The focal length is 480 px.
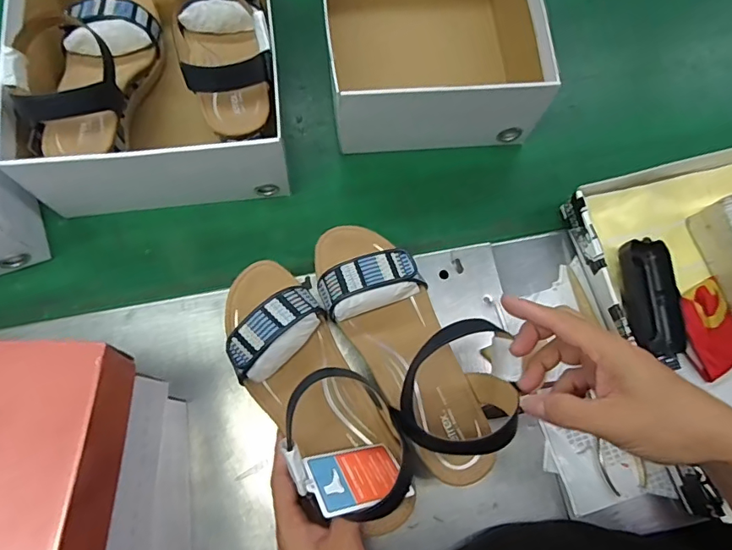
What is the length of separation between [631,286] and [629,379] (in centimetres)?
21.9

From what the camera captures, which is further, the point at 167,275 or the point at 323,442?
the point at 167,275

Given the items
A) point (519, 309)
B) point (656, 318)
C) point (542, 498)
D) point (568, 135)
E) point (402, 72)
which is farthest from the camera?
point (402, 72)

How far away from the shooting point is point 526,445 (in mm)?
448

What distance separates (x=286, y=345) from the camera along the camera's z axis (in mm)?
404

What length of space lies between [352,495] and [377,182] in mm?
324

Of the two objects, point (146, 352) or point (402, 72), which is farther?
point (402, 72)

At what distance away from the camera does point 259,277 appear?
43.4 centimetres

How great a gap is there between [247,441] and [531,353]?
0.26m

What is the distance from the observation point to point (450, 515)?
1.412ft

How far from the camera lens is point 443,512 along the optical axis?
43.1cm

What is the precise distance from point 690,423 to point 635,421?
0.03 metres

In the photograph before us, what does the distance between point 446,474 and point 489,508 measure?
0.11 m

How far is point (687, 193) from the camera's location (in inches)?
20.18

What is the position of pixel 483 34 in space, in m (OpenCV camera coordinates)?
(0.154, -0.313, 0.629)

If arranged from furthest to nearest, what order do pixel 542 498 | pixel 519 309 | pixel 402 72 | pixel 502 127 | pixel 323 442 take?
pixel 402 72 > pixel 502 127 > pixel 542 498 > pixel 323 442 > pixel 519 309

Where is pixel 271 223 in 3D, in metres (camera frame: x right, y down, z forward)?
(-0.101, -0.055, 0.518)

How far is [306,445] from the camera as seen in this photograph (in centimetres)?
38.2

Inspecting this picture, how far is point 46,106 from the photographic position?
40.6 cm

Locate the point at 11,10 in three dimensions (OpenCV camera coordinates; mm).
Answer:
(-337, -251, 460)

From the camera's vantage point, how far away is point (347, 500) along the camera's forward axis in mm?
315

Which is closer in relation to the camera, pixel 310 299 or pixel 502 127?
pixel 310 299

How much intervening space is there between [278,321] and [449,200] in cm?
23.7
